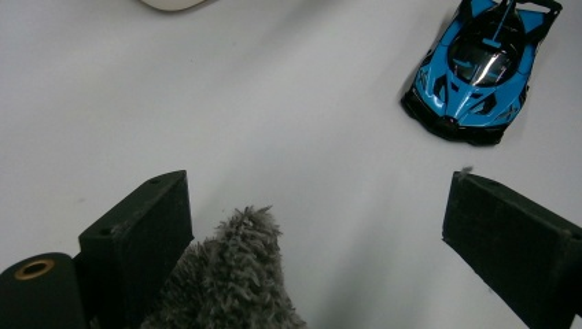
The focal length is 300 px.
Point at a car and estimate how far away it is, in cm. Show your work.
Position in the image: (463, 99)
Edges: (441, 38), (528, 86)
Span in the image = √((528 − 441)² + (86 − 38)²) = 99 px
True span ≈ 6.4 cm
Distance = focal length × true span / span in the image = 300 × 6.4 / 99 = 19.4 cm
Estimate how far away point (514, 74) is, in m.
0.19
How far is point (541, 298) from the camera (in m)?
0.06
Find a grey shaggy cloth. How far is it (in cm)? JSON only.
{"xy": [223, 291], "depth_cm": 8.7}
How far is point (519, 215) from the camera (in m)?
0.07
